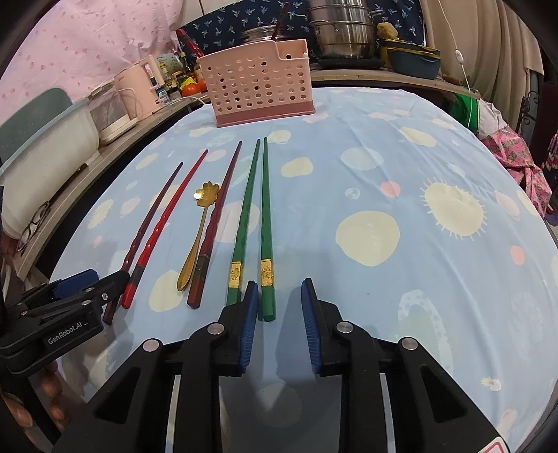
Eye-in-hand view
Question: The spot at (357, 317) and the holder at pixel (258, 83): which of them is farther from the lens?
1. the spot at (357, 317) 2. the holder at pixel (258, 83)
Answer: 2

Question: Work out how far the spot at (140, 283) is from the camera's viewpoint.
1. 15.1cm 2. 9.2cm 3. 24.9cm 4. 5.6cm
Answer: 1

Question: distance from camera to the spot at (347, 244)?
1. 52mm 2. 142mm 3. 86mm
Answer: 2

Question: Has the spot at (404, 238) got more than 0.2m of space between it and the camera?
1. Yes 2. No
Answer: 2

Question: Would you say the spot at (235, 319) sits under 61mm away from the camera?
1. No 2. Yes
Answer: 1

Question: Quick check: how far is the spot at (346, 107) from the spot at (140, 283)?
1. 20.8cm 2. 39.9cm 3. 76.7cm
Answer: 2

